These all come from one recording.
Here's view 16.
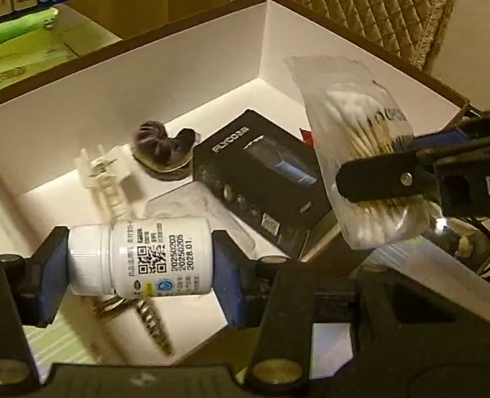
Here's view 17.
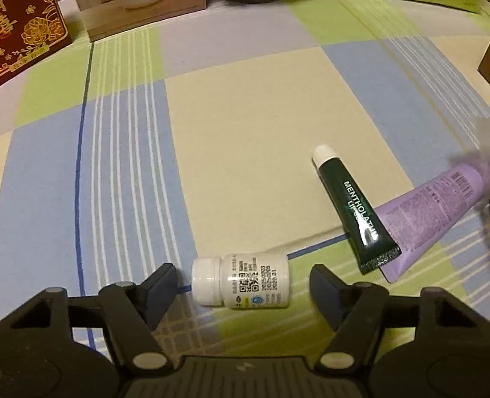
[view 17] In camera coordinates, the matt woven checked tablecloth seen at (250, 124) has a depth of 0.212 m.
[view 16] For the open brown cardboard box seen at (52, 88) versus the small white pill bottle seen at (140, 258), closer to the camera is the small white pill bottle.
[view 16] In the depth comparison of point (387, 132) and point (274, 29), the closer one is point (387, 132).
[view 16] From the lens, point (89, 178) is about 0.343 m away.
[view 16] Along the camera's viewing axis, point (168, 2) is 0.832 m out.
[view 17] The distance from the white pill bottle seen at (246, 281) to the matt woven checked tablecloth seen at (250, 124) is 0.113 m.
